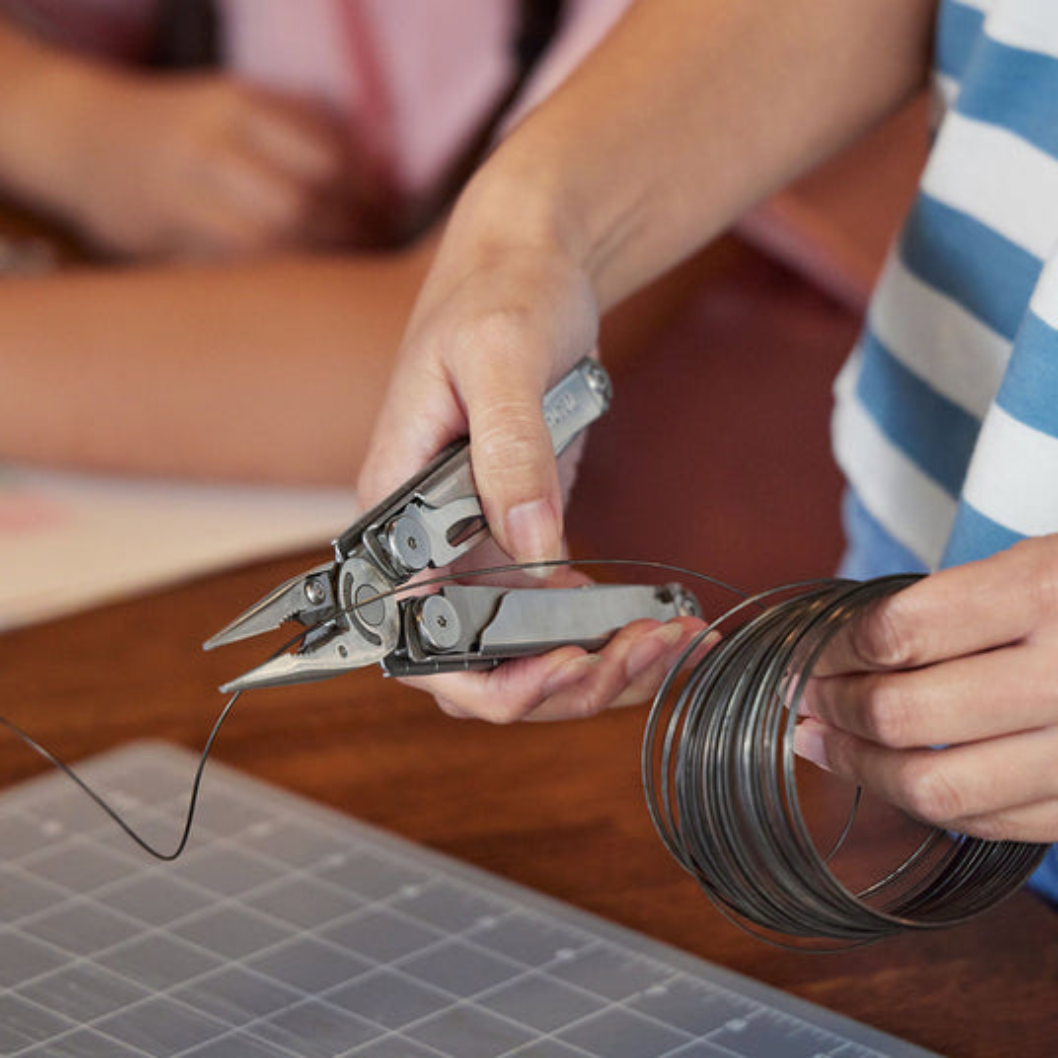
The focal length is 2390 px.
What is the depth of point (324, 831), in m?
0.850
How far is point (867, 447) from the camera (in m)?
0.925
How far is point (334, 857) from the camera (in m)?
0.835
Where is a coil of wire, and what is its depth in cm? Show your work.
Position in the image: (760, 802)
Endpoints: (689, 648), (895, 932)
Span in pixels = sqrt((895 - 689)**2 + (932 - 648)**2) = 351 px
True span ~ 10.3 cm
Depth = focal length * true span / span in pixels = 2390 * 10.3 / 351 = 70.1 cm
